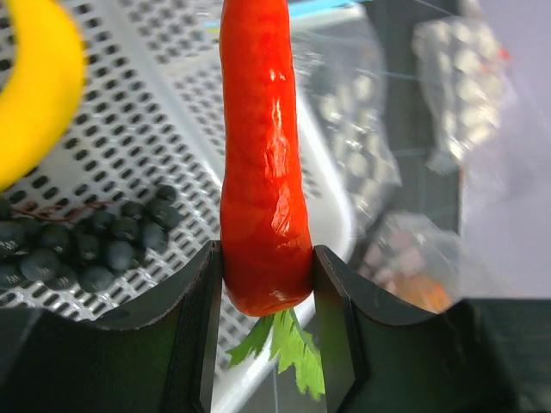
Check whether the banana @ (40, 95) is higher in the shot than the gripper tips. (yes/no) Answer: yes
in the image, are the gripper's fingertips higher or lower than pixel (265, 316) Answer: higher
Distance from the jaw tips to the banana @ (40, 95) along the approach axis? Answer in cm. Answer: 9.0 cm
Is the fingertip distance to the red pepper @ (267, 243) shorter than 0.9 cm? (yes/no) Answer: no
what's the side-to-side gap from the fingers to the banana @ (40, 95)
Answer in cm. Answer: 12.9 cm left
